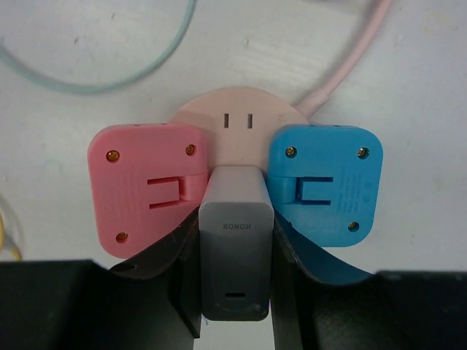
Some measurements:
how much further forward from the fingertips to the teal charger block
Tell me briefly.
1.4 centimeters more.
Approach-axis distance from fingertips to the socket near (238, 119), please. Tell me briefly.
Around 4.0 centimeters forward.
Relative to the hand, does the teal charger block fall on the left or right? Tell me briefly.
Right, as far as I can tell.
Verify: TCP axis passes within 4 centimeters of the socket near (238, 119). (yes/no)
Yes
